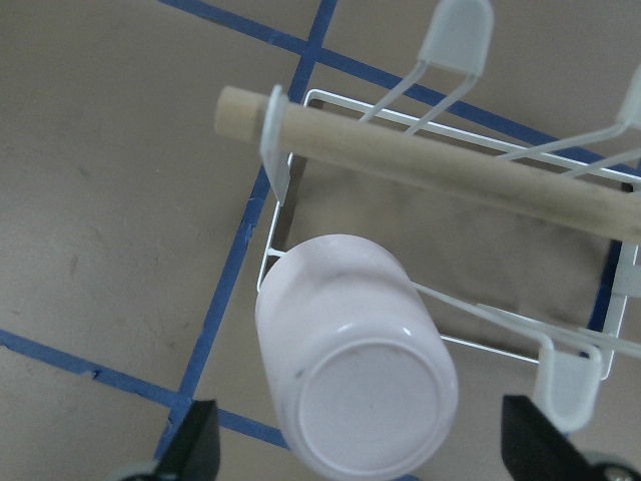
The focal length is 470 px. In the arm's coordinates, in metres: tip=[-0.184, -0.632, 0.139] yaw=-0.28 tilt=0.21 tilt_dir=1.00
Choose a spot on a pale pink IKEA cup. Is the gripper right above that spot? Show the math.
Pale pink IKEA cup: at (355, 402)
Going straight down, the gripper lands at: (356, 408)
Gap right in the image ≈ -0.003 m
Gap up in the image ≈ 0.007 m
Image right, in the arm's axes = (cos(yaw), sin(yaw)) = (cos(-0.28), sin(-0.28)) = (0.961, -0.276)
Image up, in the arm's axes = (-sin(yaw), cos(yaw)) = (0.276, 0.961)
Move = gap right × image right + gap up × image up = -0.003 × (0.961, -0.276) + 0.007 × (0.276, 0.961) = (-0.001, 0.008) m
Target = tip + move = (-0.184, -0.632) + (-0.001, 0.008) = (-0.185, -0.624) m
Length of the move = √((-0.001)² + 0.008²) = 0.008 m
Lined up (within 0.02 m)? 0.008 < 0.02, so yes
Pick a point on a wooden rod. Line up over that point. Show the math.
Wooden rod: at (450, 165)
Going straight down, the gripper lands at: (356, 408)
Gap right in the image ≈ 0.023 m
Gap up in the image ≈ 0.073 m
Image right, in the arm's axes = (cos(yaw), sin(yaw)) = (cos(-0.28), sin(-0.28)) = (0.961, -0.276)
Image up, in the arm's axes = (-sin(yaw), cos(yaw)) = (0.276, 0.961)
Move = gap right × image right + gap up × image up = 0.023 × (0.961, -0.276) + 0.073 × (0.276, 0.961) = (0.042, 0.064) m
Target = tip + move = (-0.184, -0.632) + (0.042, 0.064) = (-0.142, -0.568) m
Length of the move = √(0.042² + 0.064²) = 0.077 m
Lined up before moving (within 0.02 m)? 0.077 ≥ 0.02, so no
